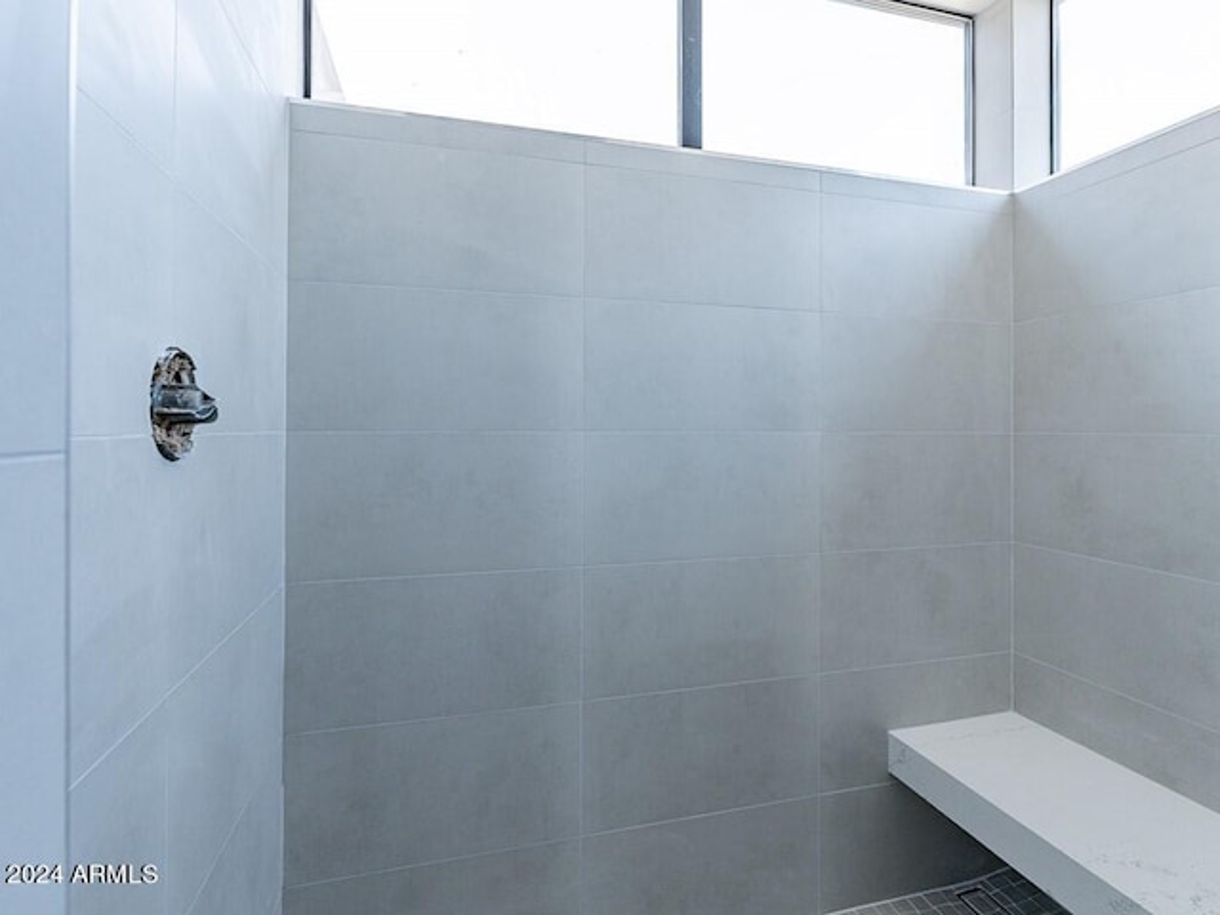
Query: how long the chrome shower control at (x=178, y=405) is? (in metres) No need to be exact. Format: JSON
Result: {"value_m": 0.12}
Query: Length of the straight line joining the chrome shower control at (x=178, y=405) and the large gray tile at (x=117, y=275)? (in metres) No need to be exact. Format: JSON
Result: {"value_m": 0.15}
Query: Camera-to-chrome shower control at (x=178, y=405) range? (in metres) No need to be exact. Format: JSON
Result: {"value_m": 0.84}
